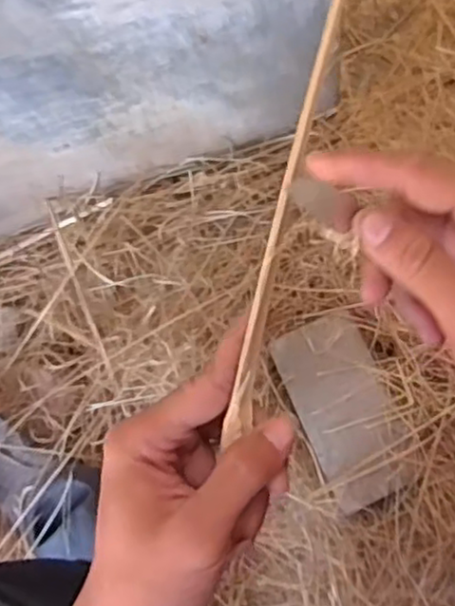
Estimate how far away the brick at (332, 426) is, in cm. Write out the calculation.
Edges: (305, 325), (383, 497)
Real span ~ 21.7 cm
Span in pixels = sqrt((383 - 305)**2 + (497 - 325)**2) = 189 px
Focal length ~ 690 px
Distance from the camera = focal length * real span / span in pixels = 690 * 21.7 / 189 = 79.2 cm
